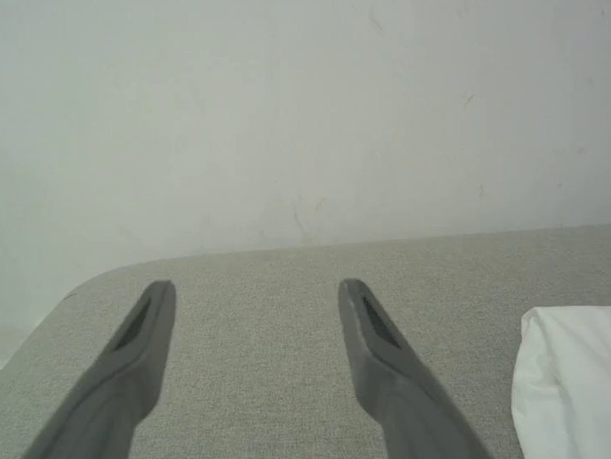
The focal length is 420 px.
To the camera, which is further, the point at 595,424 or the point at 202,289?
the point at 202,289

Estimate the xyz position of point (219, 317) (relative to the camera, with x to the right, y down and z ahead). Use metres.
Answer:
(-0.082, 0.083, 0.382)

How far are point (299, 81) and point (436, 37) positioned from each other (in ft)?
0.58

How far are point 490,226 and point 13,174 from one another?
2.416ft

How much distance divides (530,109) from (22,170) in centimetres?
73.7

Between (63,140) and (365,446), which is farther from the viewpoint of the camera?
(63,140)

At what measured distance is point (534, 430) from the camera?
246mm

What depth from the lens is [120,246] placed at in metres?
0.67

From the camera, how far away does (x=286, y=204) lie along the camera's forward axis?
2.070 ft

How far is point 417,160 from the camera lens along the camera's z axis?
0.60 meters

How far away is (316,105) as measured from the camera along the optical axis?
1.853ft

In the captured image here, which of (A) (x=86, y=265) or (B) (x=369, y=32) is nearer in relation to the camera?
(B) (x=369, y=32)

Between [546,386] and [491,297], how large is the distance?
10.0 centimetres

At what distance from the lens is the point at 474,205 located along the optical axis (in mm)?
629

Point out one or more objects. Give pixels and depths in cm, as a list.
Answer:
- table (258,412): 28.4 cm
- pale wall (240,65): 54.0 cm

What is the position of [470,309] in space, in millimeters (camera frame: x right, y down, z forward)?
(133, 65, 349)

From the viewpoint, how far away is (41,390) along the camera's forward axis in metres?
0.32

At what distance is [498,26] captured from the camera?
0.52 meters
